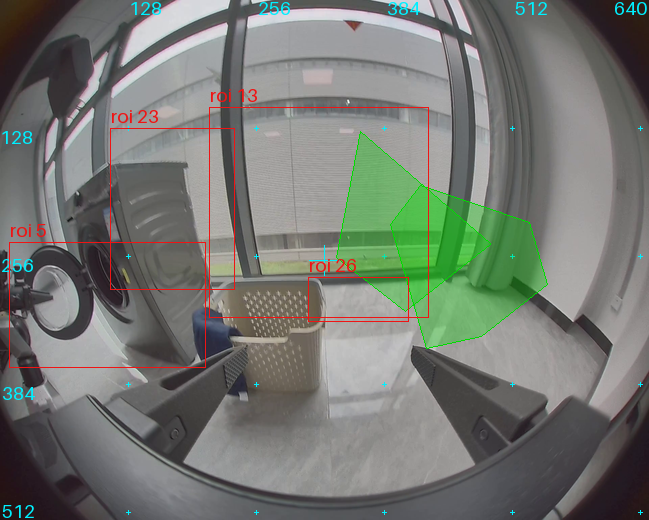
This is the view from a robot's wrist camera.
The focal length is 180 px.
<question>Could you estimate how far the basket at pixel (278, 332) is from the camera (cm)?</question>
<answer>72.0 cm</answer>
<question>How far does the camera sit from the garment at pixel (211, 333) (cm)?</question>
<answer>37.9 cm</answer>
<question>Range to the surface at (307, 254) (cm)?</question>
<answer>124.0 cm</answer>
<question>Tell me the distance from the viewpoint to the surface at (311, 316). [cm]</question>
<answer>66.9 cm</answer>
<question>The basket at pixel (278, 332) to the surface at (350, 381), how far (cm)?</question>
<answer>36.4 cm</answer>
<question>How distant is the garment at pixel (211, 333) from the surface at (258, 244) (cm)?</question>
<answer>87.5 cm</answer>
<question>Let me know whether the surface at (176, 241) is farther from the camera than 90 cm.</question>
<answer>no</answer>
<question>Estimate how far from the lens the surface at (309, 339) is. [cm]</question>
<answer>42.1 cm</answer>
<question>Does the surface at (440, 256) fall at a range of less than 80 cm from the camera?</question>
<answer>no</answer>
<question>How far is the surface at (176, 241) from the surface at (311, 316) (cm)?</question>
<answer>64.2 cm</answer>
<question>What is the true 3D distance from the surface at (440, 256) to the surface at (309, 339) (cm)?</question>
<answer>131.9 cm</answer>
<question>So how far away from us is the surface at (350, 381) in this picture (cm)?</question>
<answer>59.0 cm</answer>
